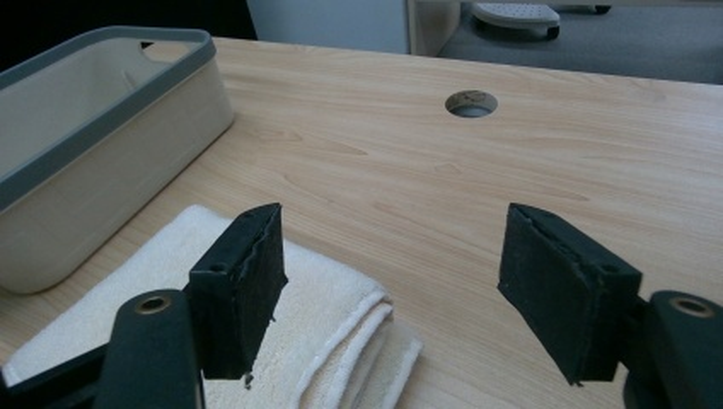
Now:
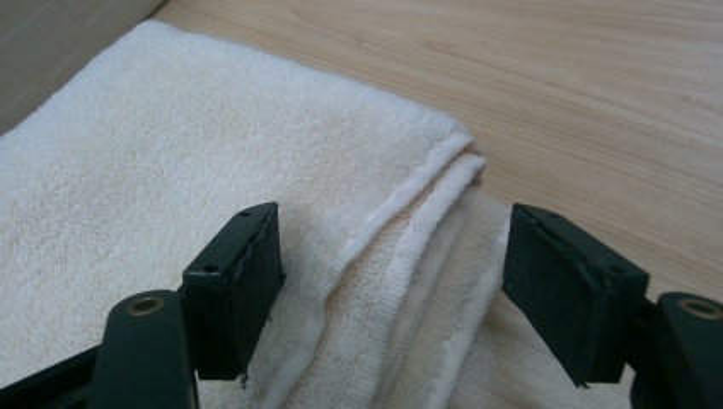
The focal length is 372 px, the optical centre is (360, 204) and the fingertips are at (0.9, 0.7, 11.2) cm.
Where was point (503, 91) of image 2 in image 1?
[425, 242]
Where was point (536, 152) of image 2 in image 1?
[442, 287]
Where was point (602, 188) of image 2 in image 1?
[483, 313]
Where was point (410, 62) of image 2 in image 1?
[365, 217]
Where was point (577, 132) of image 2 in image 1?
[469, 273]
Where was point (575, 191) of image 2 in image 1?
[466, 316]
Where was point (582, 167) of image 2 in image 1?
[471, 299]
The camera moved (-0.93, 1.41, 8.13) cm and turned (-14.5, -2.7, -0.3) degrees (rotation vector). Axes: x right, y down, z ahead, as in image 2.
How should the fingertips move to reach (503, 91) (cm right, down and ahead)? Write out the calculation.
Same point in image 1: (425, 242)
Lens distortion: small
Without the rotation = (425, 242) rotated by (14.5, 2.7, 0.3) degrees = (444, 148)
Shift in x = 444 - 503 = -59 px
Pixels from centre = 444 - 360 = 84 px
Depth = (focal length * move right - pixels from centre * move ahead) / shift = (372 * (-0.93) - 84 * 8.13) / (-59) = (-345.96 - 682.92) / (-59) = -1028.88 / (-59) = 17.4 cm
Right of the camera = (x - centre x) * depth / focal length = (503 - 360) * 17.4 / 372 = 6.7 cm
Down from the camera = (y - centre y) * depth / focal length = (91 - 204) * 17.4 / 372 = -5.3 cm
Offset = (right, down, depth) - fingertips = (6.7, -5.3, 17.4) - (0.9, 0.7, 11.2) = (5.8, -6.0, 6.2) cm
Between the fingers? no
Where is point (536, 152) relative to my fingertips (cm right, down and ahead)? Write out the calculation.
Same point in image 1: (442, 287)
Lens distortion: small
Without the rotation = (442, 287) rotated by (14.5, 2.7, 0.3) degrees = (458, 192)
Shift in x = 458 - 536 = -78 px
Pixels from centre = 458 - 360 = 98 px
Depth = (focal length * move right - pixels from centre * move ahead) / shift = (372 * (-0.93) - 98 * 8.13) / (-78) = (-345.96 - 796.74) / (-78) = -1142.7 / (-78) = 14.7 cm
Right of the camera = (x - centre x) * depth / focal length = (536 - 360) * 14.7 / 372 = 7.0 cm
Down from the camera = (y - centre y) * depth / focal length = (152 - 204) * 14.7 / 372 = -2.1 cm
Offset = (right, down, depth) - fingertips = (7.0, -2.1, 14.7) - (0.9, 0.7, 11.2) = (6.1, -2.8, 3.5) cm
Between the fingers? no
